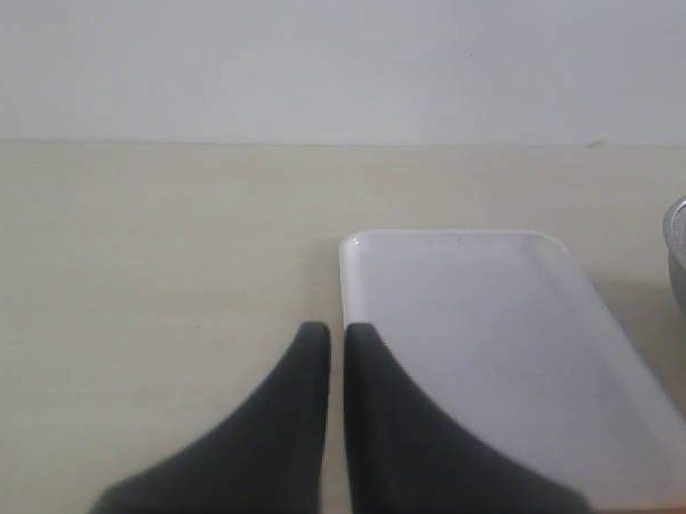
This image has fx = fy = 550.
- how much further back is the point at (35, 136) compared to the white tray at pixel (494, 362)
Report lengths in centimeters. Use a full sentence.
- The front-to-back separation from the white tray at pixel (494, 362) back to the point at (35, 136) is 23.3 centimeters.
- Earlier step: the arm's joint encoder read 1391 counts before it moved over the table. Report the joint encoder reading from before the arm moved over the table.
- The joint encoder read 1391 counts.
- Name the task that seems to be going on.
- Unclear, perhaps moving something with the gripper
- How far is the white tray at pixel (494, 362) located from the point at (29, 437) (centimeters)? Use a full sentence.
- A string stretched from the white tray at pixel (494, 362) to the point at (29, 437) would measure 28.2 centimeters.
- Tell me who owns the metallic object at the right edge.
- Can't tell from the photo
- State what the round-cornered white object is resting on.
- The light wooden-looking surface
